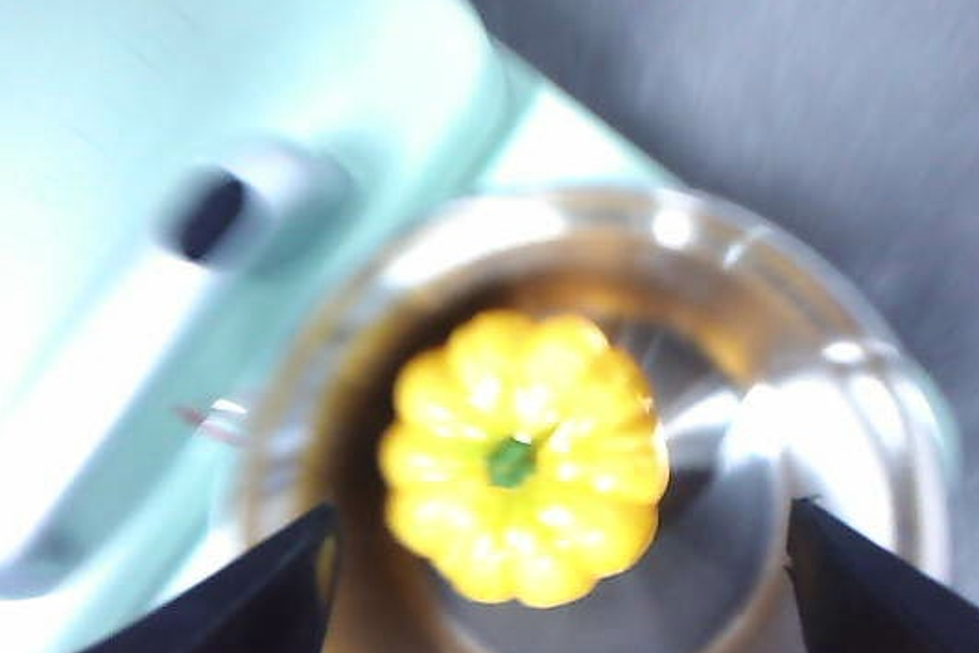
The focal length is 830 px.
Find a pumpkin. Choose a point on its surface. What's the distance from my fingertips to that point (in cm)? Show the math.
Where the fingertips would meet: pixel (566, 531), depth ≈ 12.3 cm
Pumpkin: pixel (522, 478), depth ≈ 21.1 cm
Forward = object depth - fingertip depth = 21.1 - 12.3 = 8.8 cm
Right of the fingertips ≈ -1.0 cm
Down from the fingertips ≈ 0.8 cm
Total distance = sqrt(forward^2 + right^2 + down^2) = sqrt(8.8^2 + (-1.0)^2 + 0.8^2) = 8.9 cm
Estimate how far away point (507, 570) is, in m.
0.215
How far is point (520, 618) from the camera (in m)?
0.245
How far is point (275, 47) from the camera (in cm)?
23.5
